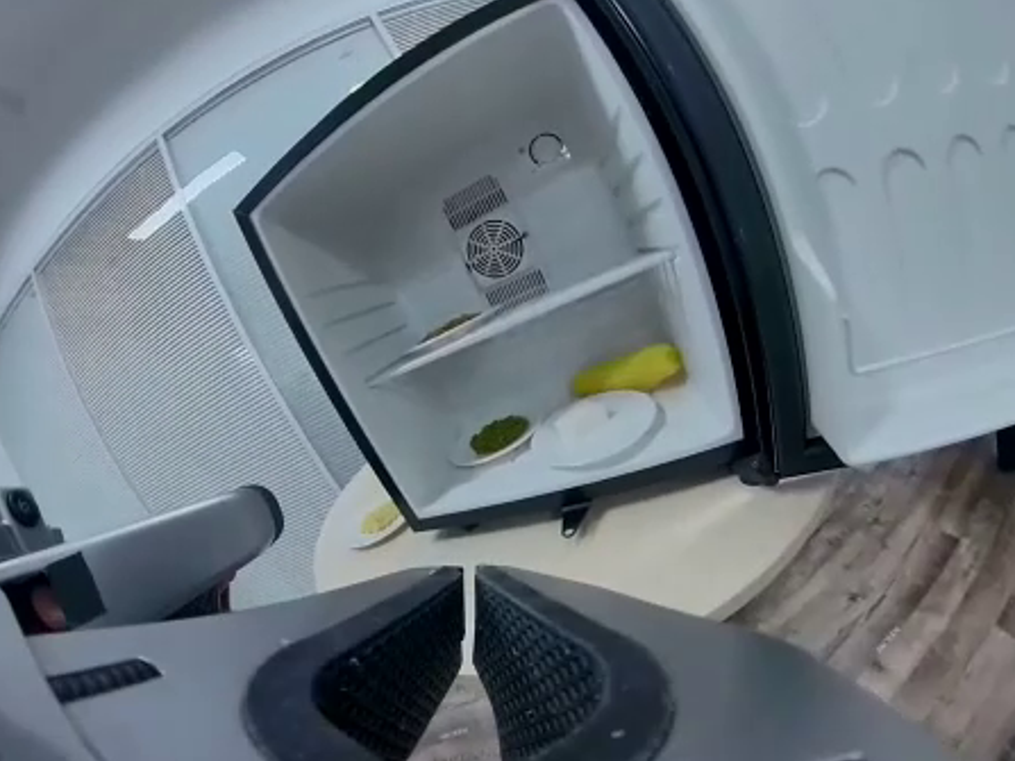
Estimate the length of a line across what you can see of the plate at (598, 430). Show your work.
Actual size: about 14.9 cm
Opposite edges: (536, 445), (659, 414)
Size in pixels = sqrt((659 - 536)^2 + (445 - 414)^2) = 127 px
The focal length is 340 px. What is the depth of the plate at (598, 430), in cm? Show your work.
Depth = focal length * actual size / size in pixels = 340 * 14.9 / 127 = 39.9 cm
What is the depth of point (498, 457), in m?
0.44
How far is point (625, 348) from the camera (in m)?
0.46
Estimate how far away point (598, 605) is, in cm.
7.7
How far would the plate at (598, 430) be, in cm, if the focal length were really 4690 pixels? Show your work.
Depth = focal length * actual size / size in pixels = 4690 * 14.9 / 127 = 550.2 cm
